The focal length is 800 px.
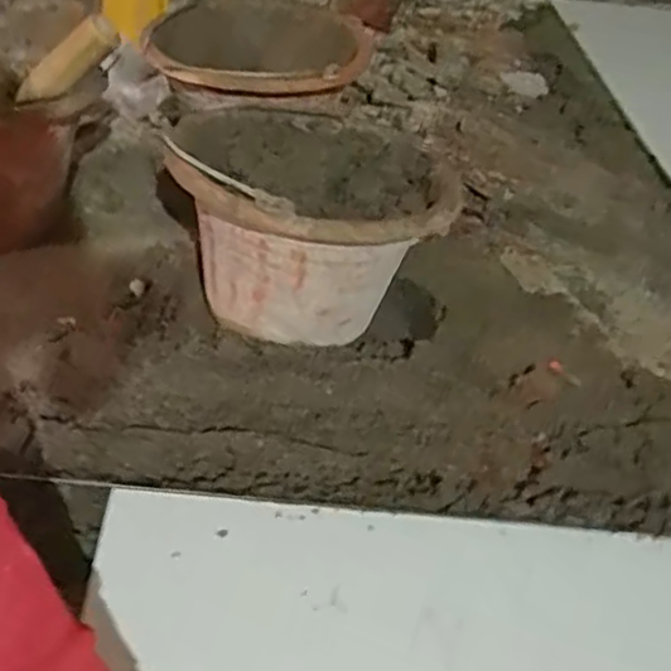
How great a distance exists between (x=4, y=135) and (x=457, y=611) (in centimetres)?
53.8

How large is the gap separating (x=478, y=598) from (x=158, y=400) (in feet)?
0.970

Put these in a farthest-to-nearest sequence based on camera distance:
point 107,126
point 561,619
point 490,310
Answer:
point 107,126 → point 490,310 → point 561,619

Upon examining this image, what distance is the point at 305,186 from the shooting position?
2.044 ft

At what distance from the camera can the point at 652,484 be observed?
2.141 ft

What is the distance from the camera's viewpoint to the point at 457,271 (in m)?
0.875

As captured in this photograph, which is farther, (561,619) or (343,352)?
(343,352)

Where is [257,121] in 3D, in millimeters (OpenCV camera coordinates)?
(-74, -204, 745)

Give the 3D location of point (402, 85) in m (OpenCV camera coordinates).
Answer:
(0.103, -0.389, 1.224)

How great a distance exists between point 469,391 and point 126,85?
0.667 meters

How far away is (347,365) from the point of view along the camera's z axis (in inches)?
27.90

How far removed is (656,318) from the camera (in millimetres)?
847

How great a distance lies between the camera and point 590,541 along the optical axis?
590mm

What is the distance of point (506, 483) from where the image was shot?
0.641 metres

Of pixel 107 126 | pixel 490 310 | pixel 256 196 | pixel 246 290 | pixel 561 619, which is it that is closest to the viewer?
pixel 561 619

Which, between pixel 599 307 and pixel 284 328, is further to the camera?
pixel 599 307

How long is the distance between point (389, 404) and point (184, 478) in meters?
0.188

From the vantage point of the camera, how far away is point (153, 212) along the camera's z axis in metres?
0.867

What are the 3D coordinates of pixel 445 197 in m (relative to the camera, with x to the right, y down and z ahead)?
(0.092, -0.117, 0.675)

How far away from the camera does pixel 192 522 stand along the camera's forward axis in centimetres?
55.0

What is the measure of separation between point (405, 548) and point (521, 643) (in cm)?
9.2

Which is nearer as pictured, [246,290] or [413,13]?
[246,290]

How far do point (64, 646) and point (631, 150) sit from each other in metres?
0.966
